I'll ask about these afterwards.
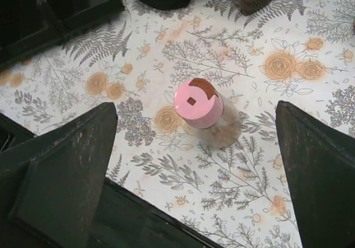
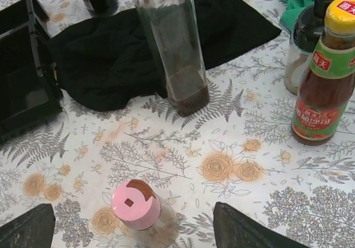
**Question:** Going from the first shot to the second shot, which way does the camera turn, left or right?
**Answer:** Right

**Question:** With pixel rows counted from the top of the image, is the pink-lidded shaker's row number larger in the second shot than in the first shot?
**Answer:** Yes

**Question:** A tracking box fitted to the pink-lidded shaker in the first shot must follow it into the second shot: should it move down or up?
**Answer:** Down

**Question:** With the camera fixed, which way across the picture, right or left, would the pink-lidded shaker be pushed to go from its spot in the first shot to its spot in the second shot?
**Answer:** Left

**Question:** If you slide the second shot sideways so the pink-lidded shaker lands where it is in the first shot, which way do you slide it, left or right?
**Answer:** Right

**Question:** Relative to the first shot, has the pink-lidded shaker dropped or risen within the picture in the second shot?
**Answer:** Dropped

